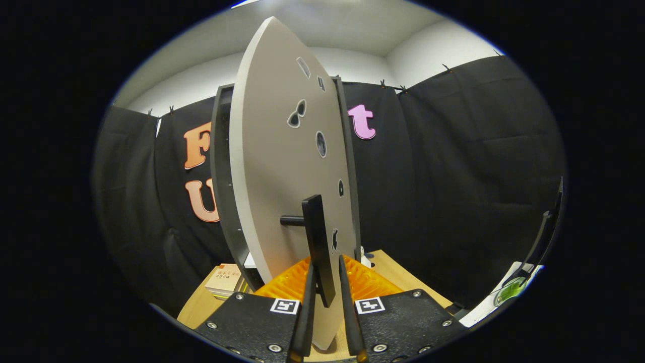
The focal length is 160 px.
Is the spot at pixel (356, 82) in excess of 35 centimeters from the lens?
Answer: Yes.
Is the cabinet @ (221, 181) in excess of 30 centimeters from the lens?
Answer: Yes.
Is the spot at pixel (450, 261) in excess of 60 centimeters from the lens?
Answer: Yes.
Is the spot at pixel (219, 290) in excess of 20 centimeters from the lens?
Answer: Yes.
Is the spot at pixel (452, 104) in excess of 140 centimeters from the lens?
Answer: No.
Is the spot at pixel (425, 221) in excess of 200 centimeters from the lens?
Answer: No.
